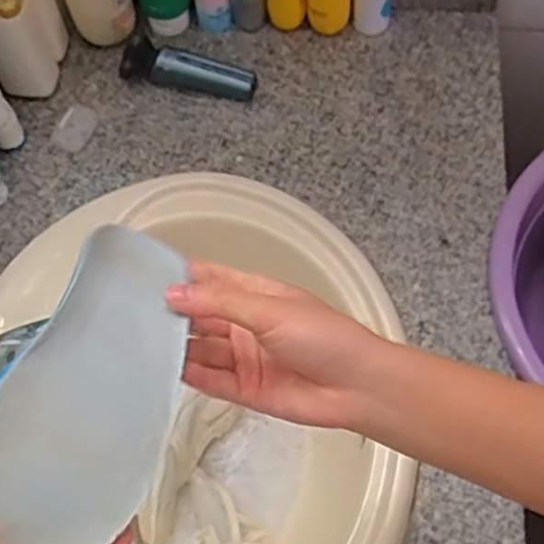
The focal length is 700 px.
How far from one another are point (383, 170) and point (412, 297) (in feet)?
0.510

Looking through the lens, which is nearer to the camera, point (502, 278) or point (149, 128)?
point (502, 278)

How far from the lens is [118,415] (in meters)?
0.303

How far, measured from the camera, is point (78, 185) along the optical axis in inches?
31.75

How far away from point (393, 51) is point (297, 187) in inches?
8.84

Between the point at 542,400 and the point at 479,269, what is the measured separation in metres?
0.348

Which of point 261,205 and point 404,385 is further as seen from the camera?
point 261,205

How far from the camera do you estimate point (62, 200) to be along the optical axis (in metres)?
0.796

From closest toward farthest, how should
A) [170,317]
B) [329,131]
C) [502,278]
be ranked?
[170,317]
[502,278]
[329,131]

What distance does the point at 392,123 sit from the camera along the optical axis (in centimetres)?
81.8

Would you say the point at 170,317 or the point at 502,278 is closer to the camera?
the point at 170,317

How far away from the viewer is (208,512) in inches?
28.01

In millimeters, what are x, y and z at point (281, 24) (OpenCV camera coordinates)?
(11, -304, 895)

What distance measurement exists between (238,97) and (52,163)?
0.754ft

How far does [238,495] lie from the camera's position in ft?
2.420

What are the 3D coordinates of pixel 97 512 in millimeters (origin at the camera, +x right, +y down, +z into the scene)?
(-72, 100, 280)

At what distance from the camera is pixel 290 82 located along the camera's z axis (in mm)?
858

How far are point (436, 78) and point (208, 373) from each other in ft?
1.924

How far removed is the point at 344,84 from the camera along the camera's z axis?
0.850m

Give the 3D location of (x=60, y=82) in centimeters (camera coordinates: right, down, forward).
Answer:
(-26.2, -23.2, 88.3)

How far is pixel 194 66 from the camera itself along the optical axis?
0.831 meters

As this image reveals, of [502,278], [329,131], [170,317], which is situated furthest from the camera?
[329,131]

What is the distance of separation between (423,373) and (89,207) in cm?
51.0
